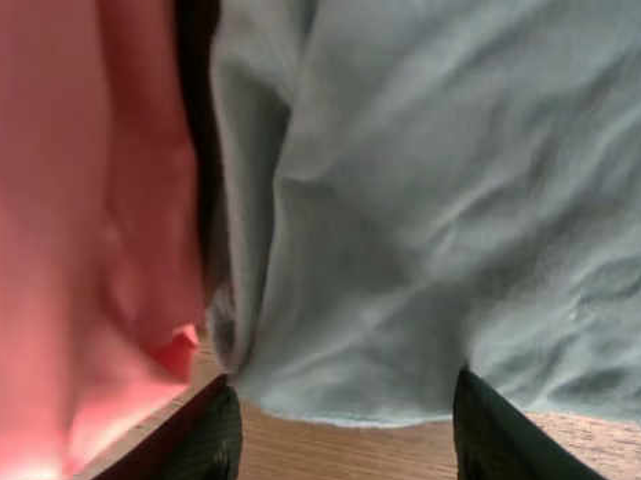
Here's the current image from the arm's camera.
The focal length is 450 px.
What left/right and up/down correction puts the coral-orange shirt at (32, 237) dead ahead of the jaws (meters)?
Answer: 0.048 to the left, 0.042 up
